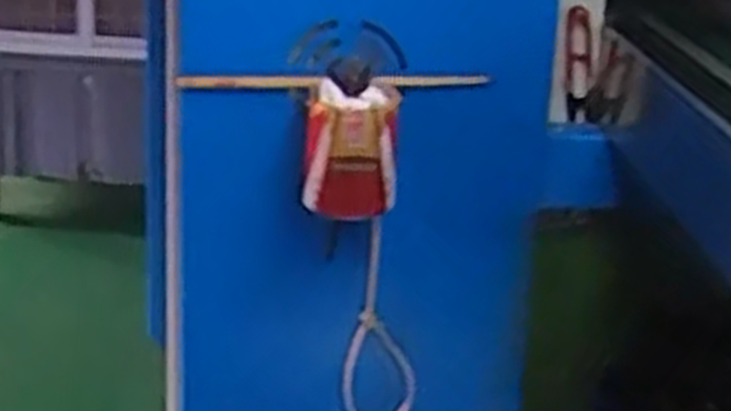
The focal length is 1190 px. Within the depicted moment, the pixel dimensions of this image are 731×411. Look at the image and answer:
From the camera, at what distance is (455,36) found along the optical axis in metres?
0.97

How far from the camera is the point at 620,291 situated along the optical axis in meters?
0.98

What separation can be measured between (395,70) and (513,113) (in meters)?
0.10

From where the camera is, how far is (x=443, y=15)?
96.8 cm

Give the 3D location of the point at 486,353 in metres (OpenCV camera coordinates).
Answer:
(0.102, 0.125, 1.018)

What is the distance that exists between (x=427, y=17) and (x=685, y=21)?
21.0cm

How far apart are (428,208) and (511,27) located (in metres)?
0.16

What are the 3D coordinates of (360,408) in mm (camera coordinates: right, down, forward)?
(-4, 166, 983)

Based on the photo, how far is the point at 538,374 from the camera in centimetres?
101.8

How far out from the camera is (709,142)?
66.8 cm

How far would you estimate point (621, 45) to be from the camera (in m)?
0.90

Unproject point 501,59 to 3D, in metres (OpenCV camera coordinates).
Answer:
(0.107, -0.116, 0.941)

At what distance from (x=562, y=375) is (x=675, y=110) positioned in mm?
342

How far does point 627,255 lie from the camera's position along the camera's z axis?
0.96 m

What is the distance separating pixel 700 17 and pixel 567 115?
0.420 ft

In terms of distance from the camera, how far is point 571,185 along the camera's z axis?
935 mm

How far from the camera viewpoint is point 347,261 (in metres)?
0.93

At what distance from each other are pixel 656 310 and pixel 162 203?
40.8cm
